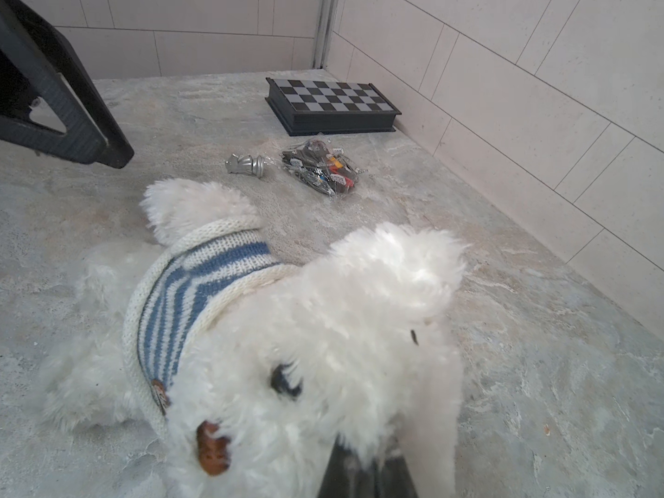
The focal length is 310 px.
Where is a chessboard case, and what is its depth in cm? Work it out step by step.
Location: (315, 107)
Endpoints: (270, 106), (400, 113)
Size in the image = sqrt((400 - 270)^2 + (113 - 106)^2) = 130 px
Real size ≈ 26.1 cm
Depth = focal length * real size / size in the image = 310 * 26.1 / 130 = 62.2 cm
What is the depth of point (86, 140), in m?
0.16
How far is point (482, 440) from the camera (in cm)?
31.3
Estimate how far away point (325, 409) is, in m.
0.09
